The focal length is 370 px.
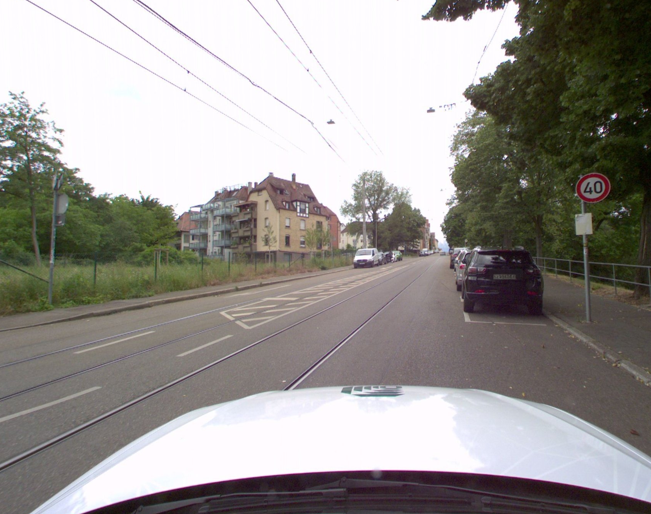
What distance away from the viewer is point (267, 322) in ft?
27.3

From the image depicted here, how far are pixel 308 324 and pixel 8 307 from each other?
8.11 m

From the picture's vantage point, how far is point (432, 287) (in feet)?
48.6

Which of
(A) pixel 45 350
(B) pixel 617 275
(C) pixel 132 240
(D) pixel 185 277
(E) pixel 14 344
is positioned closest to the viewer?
(A) pixel 45 350

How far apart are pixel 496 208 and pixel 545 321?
45.3ft

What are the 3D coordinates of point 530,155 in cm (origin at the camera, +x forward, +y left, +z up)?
(1281, -759, 370)

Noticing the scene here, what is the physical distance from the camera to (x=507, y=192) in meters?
19.3

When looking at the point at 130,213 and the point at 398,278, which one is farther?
the point at 130,213

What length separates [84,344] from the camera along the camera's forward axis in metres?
7.05

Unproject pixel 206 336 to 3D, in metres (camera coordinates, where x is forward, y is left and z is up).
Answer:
(7.31, 2.16, -1.45)

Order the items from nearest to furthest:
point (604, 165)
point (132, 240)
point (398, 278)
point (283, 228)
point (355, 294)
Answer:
point (604, 165), point (355, 294), point (398, 278), point (132, 240), point (283, 228)

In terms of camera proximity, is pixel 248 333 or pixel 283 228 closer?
pixel 248 333

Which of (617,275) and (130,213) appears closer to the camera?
(617,275)

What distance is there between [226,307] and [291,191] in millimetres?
61286

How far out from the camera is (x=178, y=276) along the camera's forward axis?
1639 centimetres

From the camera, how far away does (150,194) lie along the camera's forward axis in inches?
3068

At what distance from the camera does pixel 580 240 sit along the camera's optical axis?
120ft

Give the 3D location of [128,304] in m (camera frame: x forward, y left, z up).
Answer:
(11.99, 5.81, -1.41)

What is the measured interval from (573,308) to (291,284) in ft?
40.9

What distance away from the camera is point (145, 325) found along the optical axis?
345 inches

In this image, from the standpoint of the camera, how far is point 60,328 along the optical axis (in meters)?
8.89

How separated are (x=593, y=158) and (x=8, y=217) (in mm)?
58176

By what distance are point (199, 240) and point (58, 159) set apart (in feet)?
138
